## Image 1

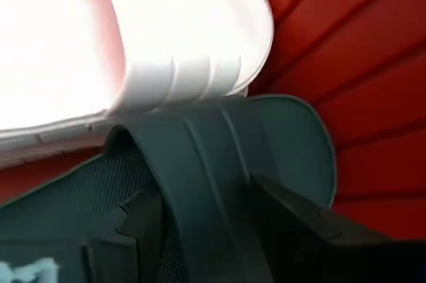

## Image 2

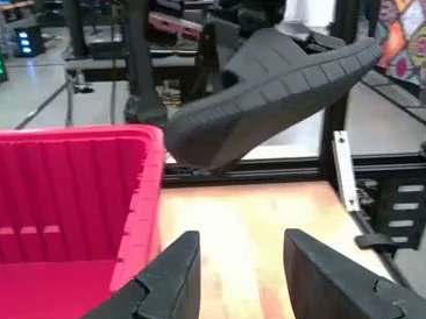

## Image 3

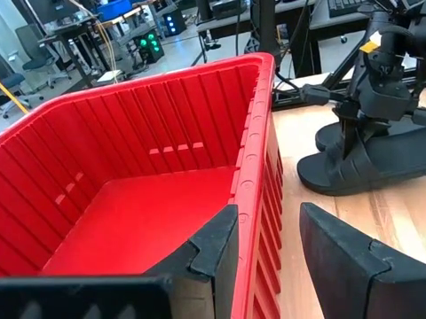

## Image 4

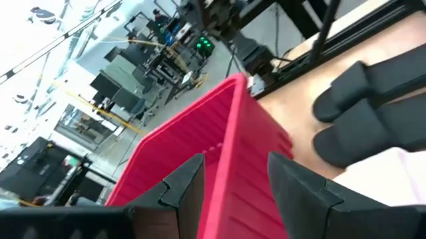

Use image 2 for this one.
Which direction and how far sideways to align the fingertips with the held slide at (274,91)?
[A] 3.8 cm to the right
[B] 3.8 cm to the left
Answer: [A] 3.8 cm to the right
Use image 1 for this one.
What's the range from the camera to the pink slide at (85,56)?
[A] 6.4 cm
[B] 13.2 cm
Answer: [B] 13.2 cm
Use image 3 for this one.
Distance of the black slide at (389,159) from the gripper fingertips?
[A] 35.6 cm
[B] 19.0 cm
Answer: [A] 35.6 cm
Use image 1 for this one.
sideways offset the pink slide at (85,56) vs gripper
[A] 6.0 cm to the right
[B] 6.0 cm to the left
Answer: [B] 6.0 cm to the left
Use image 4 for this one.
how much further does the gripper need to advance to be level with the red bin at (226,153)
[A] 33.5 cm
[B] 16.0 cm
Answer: [B] 16.0 cm
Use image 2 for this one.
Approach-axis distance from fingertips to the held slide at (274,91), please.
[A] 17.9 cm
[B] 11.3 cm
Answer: [A] 17.9 cm
